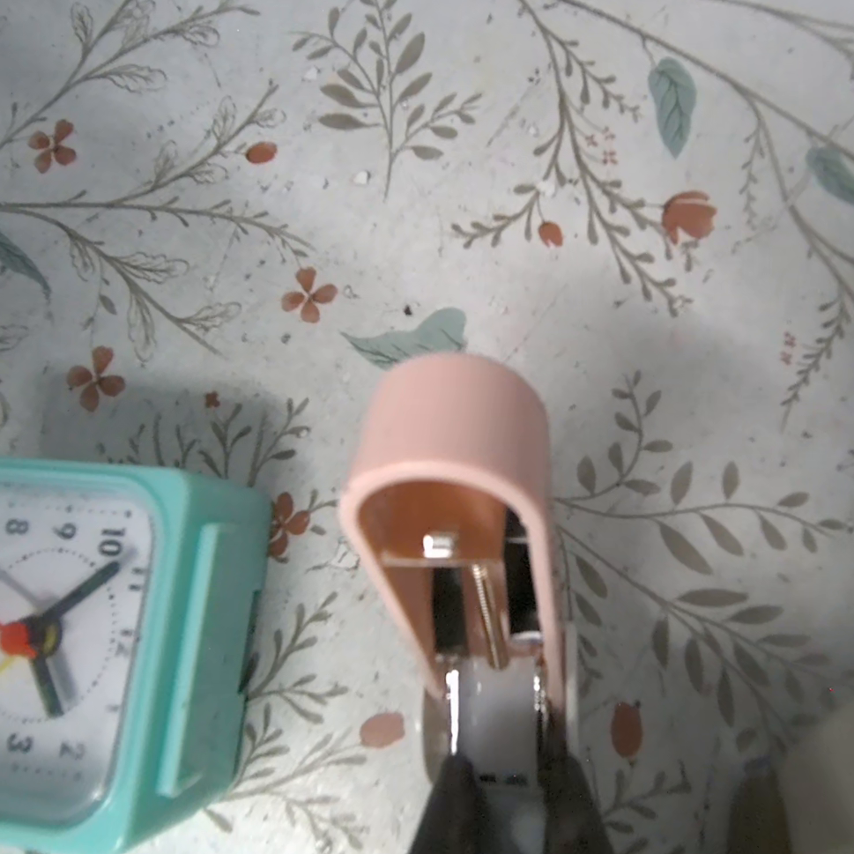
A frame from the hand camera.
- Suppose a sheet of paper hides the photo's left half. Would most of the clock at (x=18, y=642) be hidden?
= yes
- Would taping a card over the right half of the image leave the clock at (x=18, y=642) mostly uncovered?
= yes
